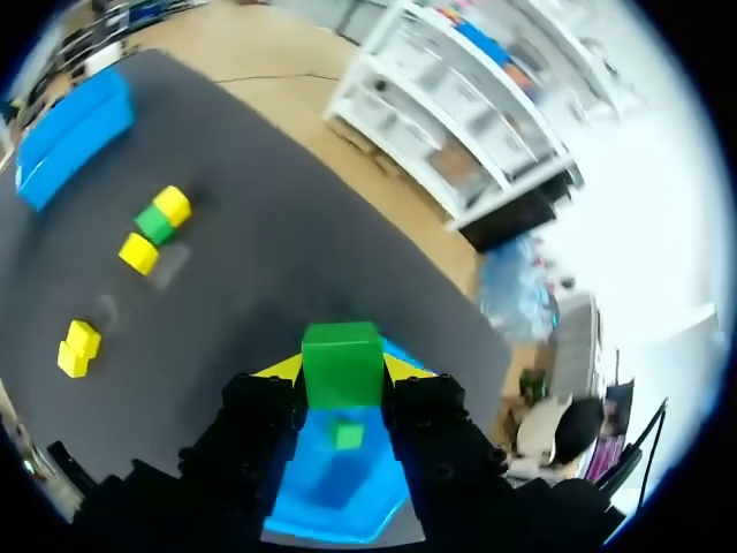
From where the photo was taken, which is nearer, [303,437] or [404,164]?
[303,437]

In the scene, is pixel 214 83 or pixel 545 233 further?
pixel 545 233

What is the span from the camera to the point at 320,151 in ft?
4.206

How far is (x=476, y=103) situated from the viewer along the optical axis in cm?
87.9

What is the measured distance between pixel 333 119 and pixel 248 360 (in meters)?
1.575

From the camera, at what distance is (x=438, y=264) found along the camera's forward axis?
1416mm

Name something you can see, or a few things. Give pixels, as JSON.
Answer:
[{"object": "held green cube", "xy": [342, 360]}]

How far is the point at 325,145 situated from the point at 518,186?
1.136 m

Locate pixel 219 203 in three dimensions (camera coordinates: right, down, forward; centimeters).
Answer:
(-16.3, -7.9, 25.7)

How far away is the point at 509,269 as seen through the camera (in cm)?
137.3

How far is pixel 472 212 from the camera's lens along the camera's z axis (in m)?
1.370

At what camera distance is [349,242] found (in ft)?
1.047

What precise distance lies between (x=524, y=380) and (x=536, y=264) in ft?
3.253

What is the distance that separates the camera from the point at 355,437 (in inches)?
8.26

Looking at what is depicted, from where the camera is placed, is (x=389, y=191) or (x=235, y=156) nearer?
(x=235, y=156)

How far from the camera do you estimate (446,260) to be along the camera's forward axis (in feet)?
4.763

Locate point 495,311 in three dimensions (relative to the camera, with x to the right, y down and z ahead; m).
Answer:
(0.886, 0.268, 1.316)

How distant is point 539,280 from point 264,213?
1.621 m
